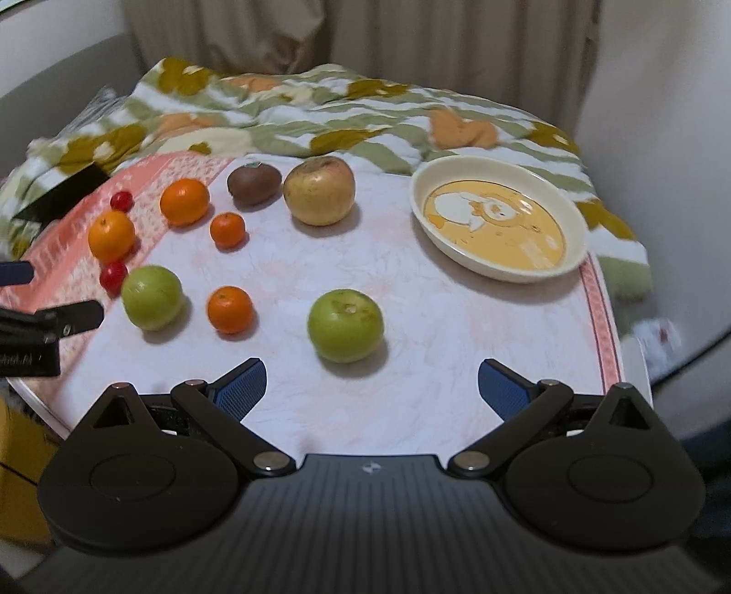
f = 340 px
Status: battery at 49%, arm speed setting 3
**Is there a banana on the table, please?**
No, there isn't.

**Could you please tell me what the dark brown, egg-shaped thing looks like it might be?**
A dark brown fruit, possibly an avocado

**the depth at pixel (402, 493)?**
1.9 inches

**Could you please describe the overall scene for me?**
A table with a pale covering holds an assortment of round fruit and a shallow dish with a cartoon picture inside. A dark gripper reaches in from the bottom of the view. Behind the table are patterned bedding and drawn curtains.

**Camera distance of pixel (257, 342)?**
10.0 inches

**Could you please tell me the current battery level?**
49%

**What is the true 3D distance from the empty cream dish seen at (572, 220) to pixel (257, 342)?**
13.7 inches

